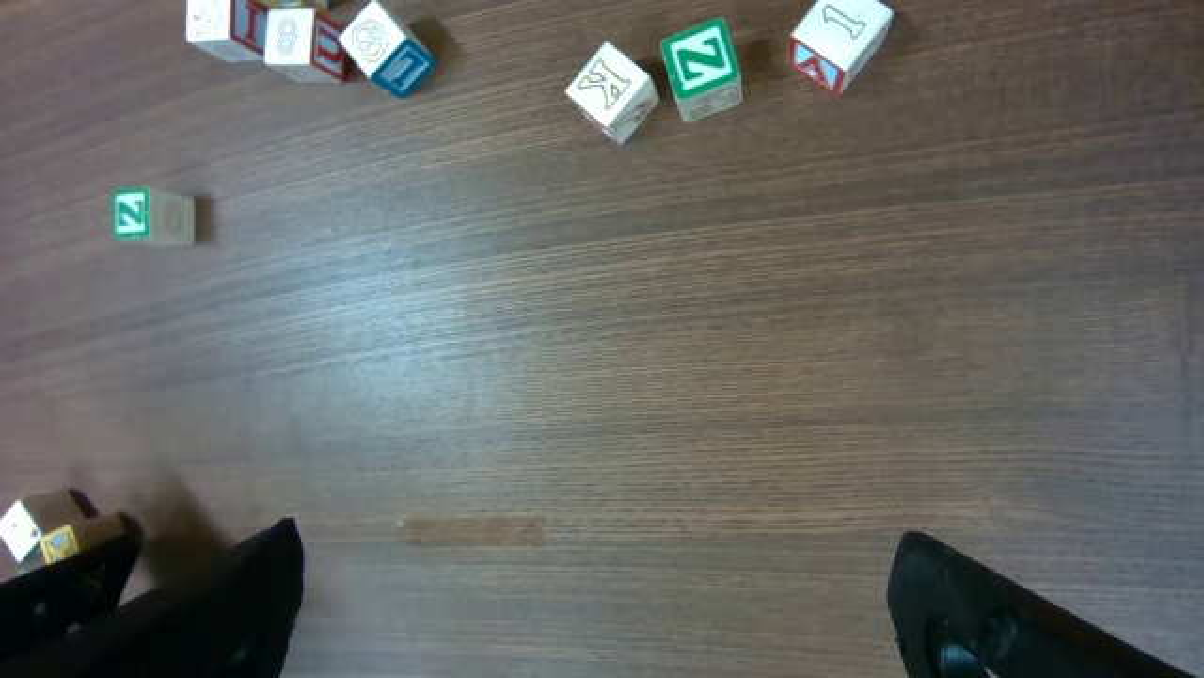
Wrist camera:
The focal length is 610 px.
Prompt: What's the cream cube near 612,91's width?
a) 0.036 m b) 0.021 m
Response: a

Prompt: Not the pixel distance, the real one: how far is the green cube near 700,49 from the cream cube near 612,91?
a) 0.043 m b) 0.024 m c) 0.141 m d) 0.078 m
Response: a

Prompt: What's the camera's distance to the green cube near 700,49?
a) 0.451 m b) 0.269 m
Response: b

